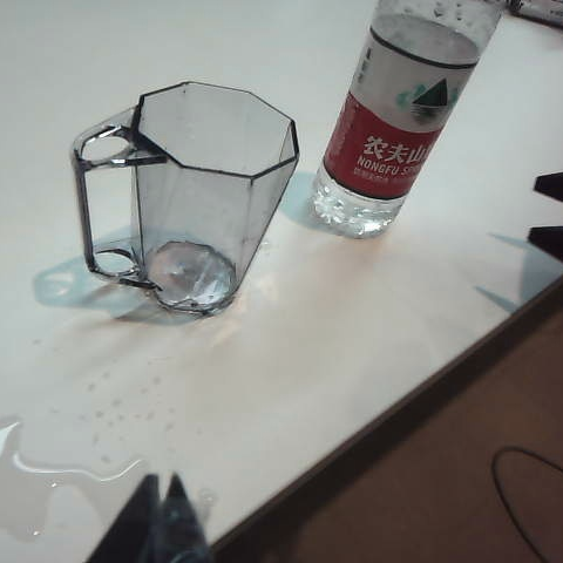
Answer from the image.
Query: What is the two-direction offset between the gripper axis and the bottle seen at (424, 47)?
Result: 11.7 cm right; 5.1 cm up
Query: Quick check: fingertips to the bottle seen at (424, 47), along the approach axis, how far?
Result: 24.2 cm
